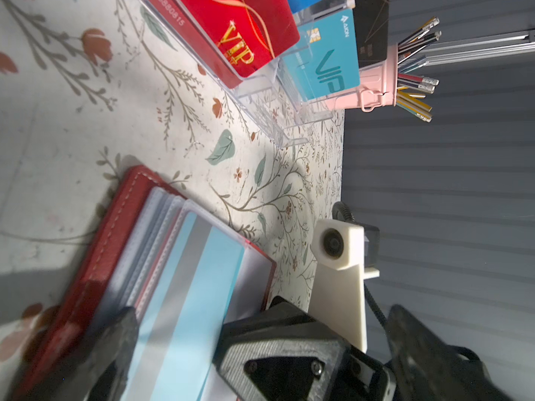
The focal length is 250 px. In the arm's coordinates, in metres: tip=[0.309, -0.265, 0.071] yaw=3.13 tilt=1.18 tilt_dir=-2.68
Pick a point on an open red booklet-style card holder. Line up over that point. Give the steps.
Open red booklet-style card holder: at (110, 231)
Where the gripper would land: (167, 298)
Offset right in the image: about -0.019 m
Offset up in the image: about 0.032 m
Image right, in the arm's axes = (cos(yaw), sin(yaw)) = (cos(3.13), sin(3.13)) = (-1.000, 0.012)
Image up, in the arm's axes = (-sin(yaw), cos(yaw)) = (-0.012, -1.000)
Move = offset right * image right + offset up * image up = -0.019 * (-1.000, 0.012) + 0.032 * (-0.012, -1.000) = (0.019, -0.032) m
New position = tip + move = (0.309, -0.265) + (0.019, -0.032) = (0.328, -0.297) m
Length of the move = sqrt(0.019^2 + (-0.032)^2) = 0.037 m
Already lined up (within 0.02 m)? 0.037 >= 0.02, so no
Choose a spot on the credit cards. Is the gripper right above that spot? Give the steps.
Credit cards: at (211, 282)
Where the gripper would land: (167, 298)
Offset right in the image: about 0.029 m
Offset up in the image: about -0.004 m
Image right, in the arm's axes = (cos(yaw), sin(yaw)) = (cos(3.13), sin(3.13)) = (-1.000, 0.012)
Image up, in the arm's axes = (-sin(yaw), cos(yaw)) = (-0.012, -1.000)
Move = offset right * image right + offset up * image up = 0.029 * (-1.000, 0.012) + (-0.004) * (-0.012, -1.000) = (-0.029, 0.004) m
New position = tip + move = (0.309, -0.265) + (-0.029, 0.004) = (0.280, -0.261) m
Length of the move = sqrt((-0.029)^2 + 0.004^2) = 0.029 m
Lined up (within 0.02 m)? 0.029 >= 0.02, so no
